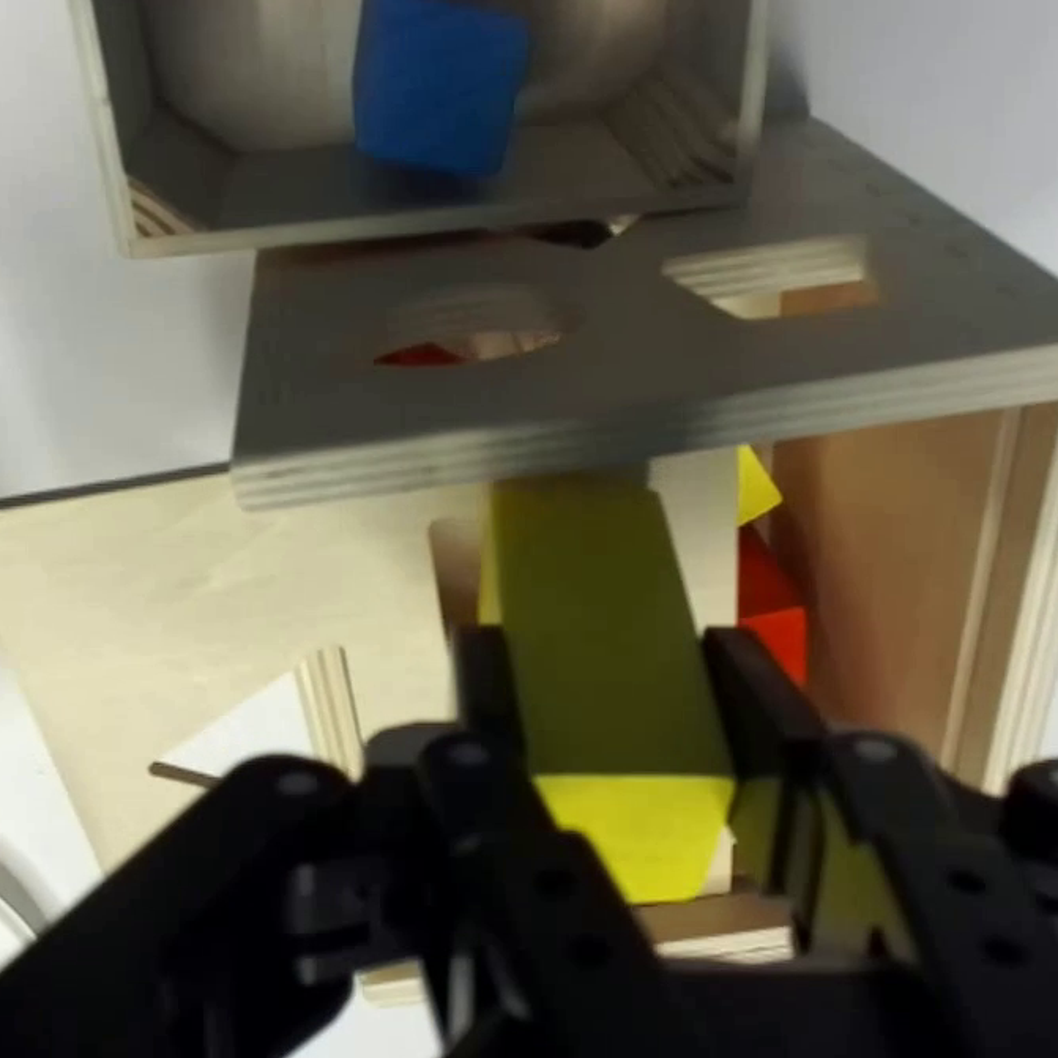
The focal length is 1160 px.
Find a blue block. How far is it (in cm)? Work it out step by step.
Pixel: (442, 85)
Endpoints: (354, 77), (515, 106)
Size in the image = sqrt((515 - 354)^2 + (106 - 77)^2) = 164 px
Physical size ≈ 3.2 cm
Depth = focal length * physical size / size in the image = 1160 * 3.2 / 164 = 22.6 cm
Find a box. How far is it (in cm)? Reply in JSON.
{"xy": [633, 379], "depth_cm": 18.3}
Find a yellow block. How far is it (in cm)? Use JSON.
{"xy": [609, 647], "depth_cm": 16.1}
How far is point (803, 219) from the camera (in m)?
0.233
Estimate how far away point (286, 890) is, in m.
0.110
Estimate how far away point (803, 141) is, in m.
0.276
